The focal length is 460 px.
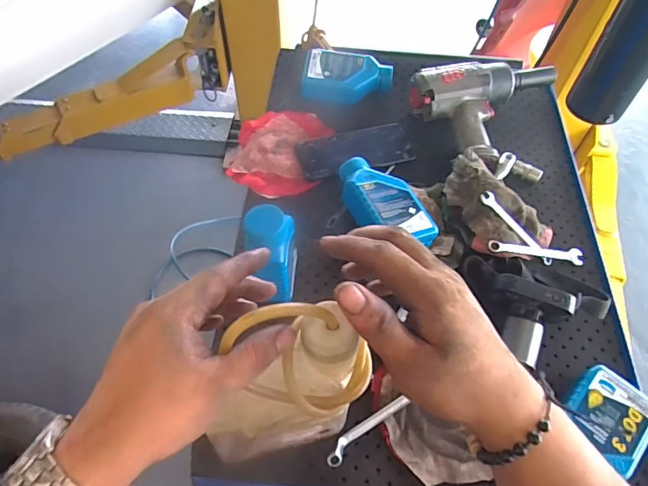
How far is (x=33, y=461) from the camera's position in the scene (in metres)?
0.236

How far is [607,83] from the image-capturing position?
1334 millimetres

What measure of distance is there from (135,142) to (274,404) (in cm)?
173.4

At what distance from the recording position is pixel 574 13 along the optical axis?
1481 mm

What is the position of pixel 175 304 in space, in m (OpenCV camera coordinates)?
(-0.086, 0.036, 0.268)

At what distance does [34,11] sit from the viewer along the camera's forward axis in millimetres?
1150

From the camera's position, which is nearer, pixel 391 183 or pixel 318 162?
pixel 391 183

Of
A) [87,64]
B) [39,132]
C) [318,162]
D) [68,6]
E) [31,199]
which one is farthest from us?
[87,64]

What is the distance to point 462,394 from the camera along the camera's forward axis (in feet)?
0.852

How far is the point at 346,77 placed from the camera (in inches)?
28.09

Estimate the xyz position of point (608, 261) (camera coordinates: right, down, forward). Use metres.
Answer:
(0.918, 0.059, 1.479)

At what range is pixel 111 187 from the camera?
1869 millimetres

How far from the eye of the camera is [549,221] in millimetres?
621

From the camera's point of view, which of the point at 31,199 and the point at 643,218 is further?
the point at 643,218

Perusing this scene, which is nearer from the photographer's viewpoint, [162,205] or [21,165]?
[21,165]

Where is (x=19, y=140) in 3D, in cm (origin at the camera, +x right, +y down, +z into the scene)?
(-93.9, -31.7, 141.8)

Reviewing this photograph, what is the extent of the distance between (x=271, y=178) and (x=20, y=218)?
4.664ft

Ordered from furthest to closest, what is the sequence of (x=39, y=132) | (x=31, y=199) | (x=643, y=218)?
1. (x=643, y=218)
2. (x=31, y=199)
3. (x=39, y=132)

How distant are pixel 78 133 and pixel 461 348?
1.550 metres

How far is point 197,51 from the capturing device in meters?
1.460

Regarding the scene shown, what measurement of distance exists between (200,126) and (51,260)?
81.4 cm

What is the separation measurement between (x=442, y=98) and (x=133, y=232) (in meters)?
1.680

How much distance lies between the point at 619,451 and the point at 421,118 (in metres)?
0.499
